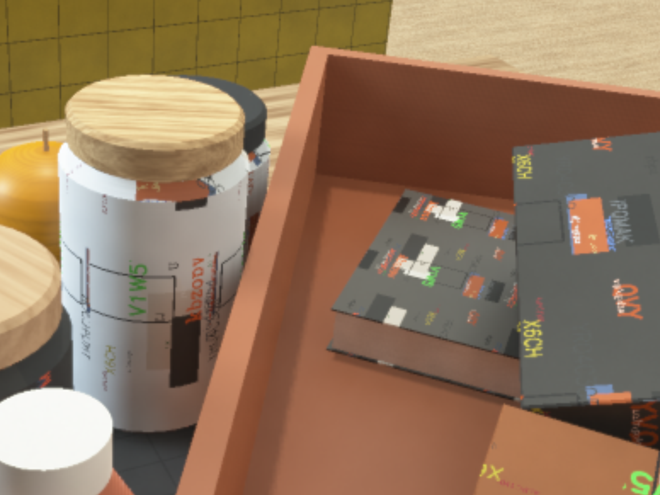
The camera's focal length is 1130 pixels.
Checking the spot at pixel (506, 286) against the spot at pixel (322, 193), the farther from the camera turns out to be the spot at pixel (322, 193).
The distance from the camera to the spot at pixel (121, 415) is 0.429 m.
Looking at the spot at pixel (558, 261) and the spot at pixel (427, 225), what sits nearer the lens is the spot at pixel (558, 261).
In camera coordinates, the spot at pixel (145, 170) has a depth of 0.380 m.
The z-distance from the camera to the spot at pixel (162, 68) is 0.872 m.
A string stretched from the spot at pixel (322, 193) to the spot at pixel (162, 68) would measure 0.294 m.
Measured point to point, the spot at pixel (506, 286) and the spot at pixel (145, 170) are 0.202 m apart.
